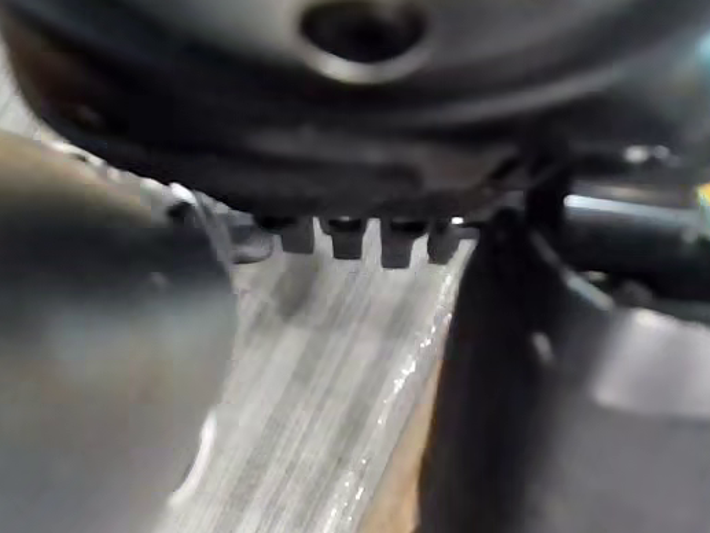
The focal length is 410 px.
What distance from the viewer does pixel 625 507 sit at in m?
0.048

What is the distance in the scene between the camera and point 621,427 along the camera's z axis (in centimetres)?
4.6

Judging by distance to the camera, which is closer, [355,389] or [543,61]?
[543,61]

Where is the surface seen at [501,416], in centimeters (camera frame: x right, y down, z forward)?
(2.0, 2.1, 5.5)

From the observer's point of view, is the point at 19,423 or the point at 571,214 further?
the point at 19,423

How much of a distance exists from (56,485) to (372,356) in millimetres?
554

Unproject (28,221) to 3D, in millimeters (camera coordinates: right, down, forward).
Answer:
(-73, -10, 94)

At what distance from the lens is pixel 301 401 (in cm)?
60.7

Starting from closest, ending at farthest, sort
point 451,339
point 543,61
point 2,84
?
point 543,61 → point 451,339 → point 2,84

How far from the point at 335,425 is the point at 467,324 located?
0.609m

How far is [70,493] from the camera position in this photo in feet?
0.292

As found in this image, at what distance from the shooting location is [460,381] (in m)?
0.066

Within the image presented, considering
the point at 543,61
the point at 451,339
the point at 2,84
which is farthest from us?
the point at 2,84

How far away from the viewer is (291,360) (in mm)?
595

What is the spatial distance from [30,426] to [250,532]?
66.6 centimetres

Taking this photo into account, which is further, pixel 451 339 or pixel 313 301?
pixel 313 301

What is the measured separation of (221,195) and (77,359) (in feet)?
0.176

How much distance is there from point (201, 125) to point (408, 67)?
0.028 meters

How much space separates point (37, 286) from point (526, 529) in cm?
10.1

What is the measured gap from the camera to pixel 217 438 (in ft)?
1.915

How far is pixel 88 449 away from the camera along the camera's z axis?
0.306 ft

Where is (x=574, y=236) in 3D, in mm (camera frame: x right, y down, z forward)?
(29, -4, 53)

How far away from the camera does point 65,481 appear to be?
87mm
